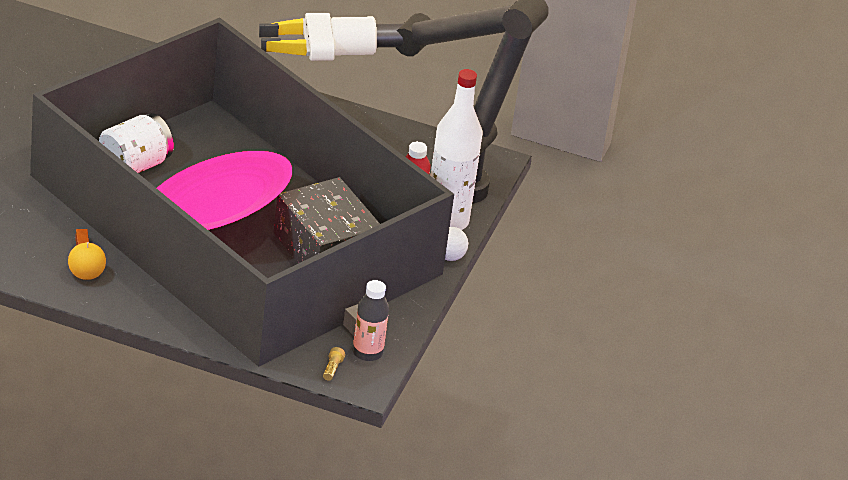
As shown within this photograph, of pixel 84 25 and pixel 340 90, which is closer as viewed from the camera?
pixel 84 25

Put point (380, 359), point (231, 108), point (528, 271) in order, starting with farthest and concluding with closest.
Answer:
point (528, 271)
point (231, 108)
point (380, 359)

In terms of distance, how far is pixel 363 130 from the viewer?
16.506 feet

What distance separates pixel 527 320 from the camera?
6122 mm

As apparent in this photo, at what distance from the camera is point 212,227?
4.933 metres

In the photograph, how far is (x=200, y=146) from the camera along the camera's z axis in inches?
205.71

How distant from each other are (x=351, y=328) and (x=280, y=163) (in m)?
0.355

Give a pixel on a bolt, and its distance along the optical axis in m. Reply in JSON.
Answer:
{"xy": [333, 362], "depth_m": 4.795}

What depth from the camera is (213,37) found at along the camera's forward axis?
206.38 inches

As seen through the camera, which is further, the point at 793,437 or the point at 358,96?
the point at 358,96

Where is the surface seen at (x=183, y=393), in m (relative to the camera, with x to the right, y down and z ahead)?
(-0.463, 0.296, 5.838)

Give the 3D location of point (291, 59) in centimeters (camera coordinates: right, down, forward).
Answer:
(-29.5, -40.2, 674.1)

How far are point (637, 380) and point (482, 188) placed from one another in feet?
3.194

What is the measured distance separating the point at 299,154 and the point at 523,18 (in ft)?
1.685

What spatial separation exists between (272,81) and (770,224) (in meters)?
1.644

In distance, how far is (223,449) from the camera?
5.727m

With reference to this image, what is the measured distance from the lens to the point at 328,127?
200.82 inches

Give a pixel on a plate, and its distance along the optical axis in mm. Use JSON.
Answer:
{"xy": [228, 186], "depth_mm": 5086}

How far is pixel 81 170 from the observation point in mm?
4984
